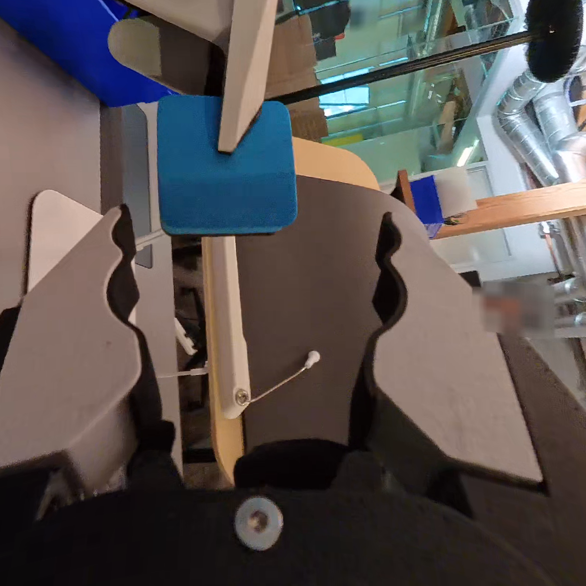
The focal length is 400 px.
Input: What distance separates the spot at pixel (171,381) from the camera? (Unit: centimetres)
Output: 56.9 cm
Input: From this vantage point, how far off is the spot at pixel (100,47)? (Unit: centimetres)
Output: 36.7 cm
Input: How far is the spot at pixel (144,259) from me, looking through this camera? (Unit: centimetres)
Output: 53.2 cm
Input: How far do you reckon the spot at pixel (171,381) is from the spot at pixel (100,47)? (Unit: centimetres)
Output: 42.6 cm
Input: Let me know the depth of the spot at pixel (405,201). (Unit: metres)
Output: 1.615 m
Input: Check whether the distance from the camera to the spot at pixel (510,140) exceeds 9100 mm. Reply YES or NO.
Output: NO
